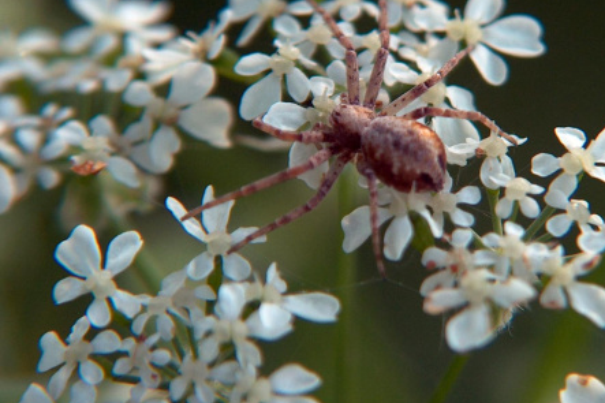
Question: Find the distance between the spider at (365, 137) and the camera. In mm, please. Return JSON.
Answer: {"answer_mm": 60}

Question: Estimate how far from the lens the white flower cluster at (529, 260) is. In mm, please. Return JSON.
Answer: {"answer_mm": 54}

